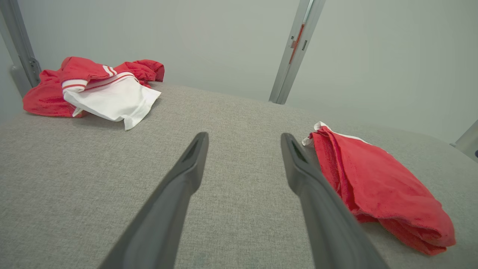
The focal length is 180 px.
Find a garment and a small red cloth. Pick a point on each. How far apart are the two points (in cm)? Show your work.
Garment: at (98, 89), depth ~ 27.6 cm
Small red cloth: at (45, 103), depth ~ 26.8 cm
Gap in the image plane ~ 8.5 cm
Depth gap = 27.6 - 26.8 = 0.8 cm
Total distance = sqrt(gap in the image plane**2 + depth gap**2) = sqrt(8.5**2 + 0.8**2) = 8.5 cm
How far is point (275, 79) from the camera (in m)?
0.738
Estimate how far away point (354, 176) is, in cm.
20.6
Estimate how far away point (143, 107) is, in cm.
29.4
